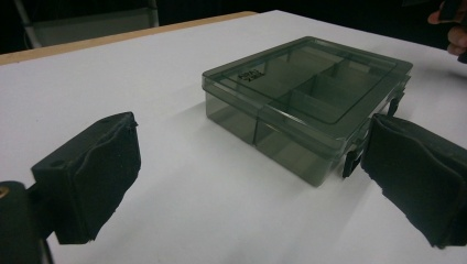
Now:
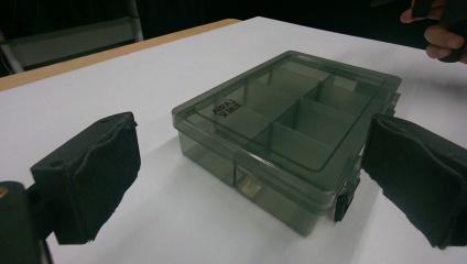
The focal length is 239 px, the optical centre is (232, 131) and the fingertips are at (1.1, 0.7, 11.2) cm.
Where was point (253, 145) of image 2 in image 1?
[276, 104]
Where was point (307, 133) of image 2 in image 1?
[323, 100]
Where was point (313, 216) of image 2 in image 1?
[326, 162]
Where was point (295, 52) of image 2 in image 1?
[313, 37]
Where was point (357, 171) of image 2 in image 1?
[365, 132]
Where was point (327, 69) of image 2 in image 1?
[342, 55]
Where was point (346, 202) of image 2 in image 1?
[354, 158]
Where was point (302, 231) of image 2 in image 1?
[313, 182]
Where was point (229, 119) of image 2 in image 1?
[253, 83]
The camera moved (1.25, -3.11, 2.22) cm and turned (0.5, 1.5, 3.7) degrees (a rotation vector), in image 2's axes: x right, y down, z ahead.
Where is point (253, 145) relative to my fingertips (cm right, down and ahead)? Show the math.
Match in image 1: (276, 104)
Lens distortion: small
Without the rotation = (276, 104) rotated by (-0.5, -1.5, -3.7) degrees = (268, 104)
Parallax in y = 104 - 145 = -41 px
Pixels from centre = 104 - 131 = -27 px
Depth = (focal length · move down - pixels from centre · move ahead) / parallax = (239 · (-3.11) - (-27) · 2.22) / (-41) = (-743.29 - (-59.94)) / (-41) = -683.35 / (-41) = 16.7 cm
Right of the camera = (x - centre x) · depth / focal length = (253 - 232) · 16.7 / 239 = 1.5 cm
Down from the camera = (y - centre y) · depth / focal length = (145 - 131) · 16.7 / 239 = 1.0 cm
Offset = (right, down, depth) - fingertips = (1.5, 1.0, 16.7) - (1.1, 0.7, 11.2) = (0.4, 0.3, 5.5) cm
Between the fingers? no
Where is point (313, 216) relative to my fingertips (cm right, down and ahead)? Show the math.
Match in image 1: (326, 162)
Lens distortion: small
Without the rotation = (326, 162) rotated by (-0.5, -1.5, -3.7) degrees = (321, 158)
Parallax in y = 158 - 216 = -58 px
Pixels from centre = 158 - 131 = 27 px
Depth = (focal length · move down - pixels from centre · move ahead) / parallax = (239 · (-3.11) - 27 · 2.22) / (-58) = (-743.29 - 59.94) / (-58) = -803.23 / (-58) = 13.8 cm
Right of the camera = (x - centre x) · depth / focal length = (313 - 232) · 13.8 / 239 = 4.7 cm
Down from the camera = (y - centre y) · depth / focal length = (216 - 131) · 13.8 / 239 = 4.9 cm
Offset = (right, down, depth) - fingertips = (4.7, 4.9, 13.8) - (1.1, 0.7, 11.2) = (3.6, 4.2, 2.6) cm
Between the fingers? no
